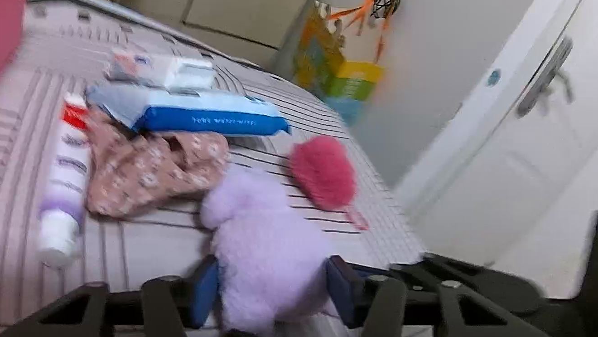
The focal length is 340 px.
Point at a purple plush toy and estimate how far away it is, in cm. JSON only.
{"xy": [270, 252], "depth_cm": 14.4}
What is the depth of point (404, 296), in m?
0.09
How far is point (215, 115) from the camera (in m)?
0.20
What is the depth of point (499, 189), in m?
0.79
